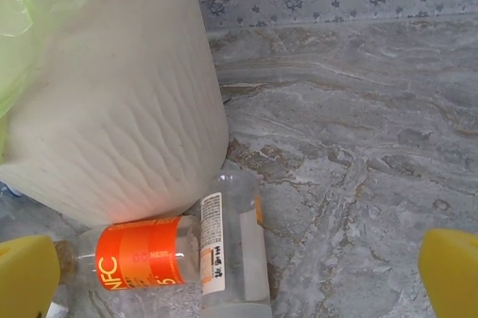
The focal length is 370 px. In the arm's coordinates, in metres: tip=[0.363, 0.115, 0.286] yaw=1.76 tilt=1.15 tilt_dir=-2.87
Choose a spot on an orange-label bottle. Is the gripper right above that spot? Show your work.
Orange-label bottle: at (144, 254)
Spot straight below the gripper: below the image
Offset right in the image: about -0.120 m
Offset up in the image: about 0.077 m
Image right, in the arm's axes = (cos(yaw), sin(yaw)) = (cos(1.76), sin(1.76)) = (-0.188, 0.982)
Image up, in the arm's axes = (-sin(yaw), cos(yaw)) = (-0.982, -0.188)
Move = offset right * image right + offset up * image up = -0.120 * (-0.188, 0.982) + 0.077 * (-0.982, -0.188) = (-0.053, -0.132) m
Target = tip + move = (0.363, 0.115) + (-0.053, -0.132) = (0.310, -0.017) m
Distance to move = sqrt((-0.053)^2 + (-0.132)^2) = 0.142 m
Lined up (within 0.02 m)? 0.142 >= 0.02, so no
